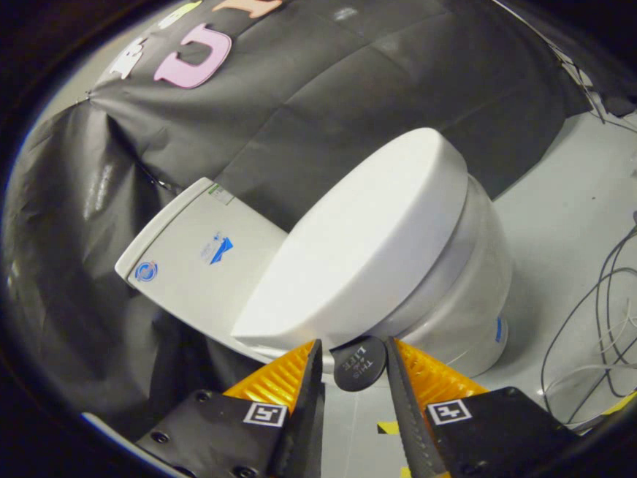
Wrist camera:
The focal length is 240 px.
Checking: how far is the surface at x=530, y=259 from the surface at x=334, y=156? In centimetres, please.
60.4 centimetres.
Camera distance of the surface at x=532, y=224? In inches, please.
17.9 inches.
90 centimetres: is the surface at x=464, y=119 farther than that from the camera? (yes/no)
No.
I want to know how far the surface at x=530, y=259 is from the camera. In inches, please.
15.9 inches.
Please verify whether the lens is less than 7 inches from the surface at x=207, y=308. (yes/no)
No.
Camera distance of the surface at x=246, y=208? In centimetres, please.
57.3 centimetres.
